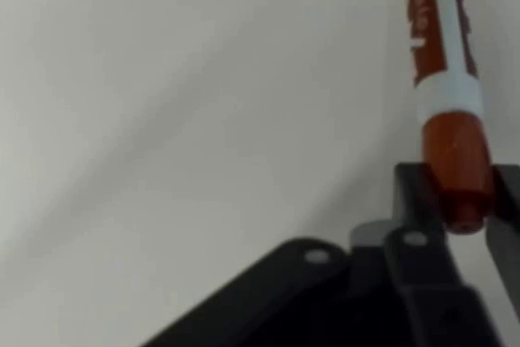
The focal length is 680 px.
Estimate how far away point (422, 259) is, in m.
0.120
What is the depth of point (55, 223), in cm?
19.3
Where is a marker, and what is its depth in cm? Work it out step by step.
Location: (449, 101)
Edges: (413, 54), (469, 46)
Size in the image = √((469 - 413)² + (54 - 46)²) = 57 px
Physical size ≈ 1.6 cm
Depth = focal length × physical size / size in the image = 680 × 1.6 / 57 = 19.1 cm
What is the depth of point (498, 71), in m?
0.235
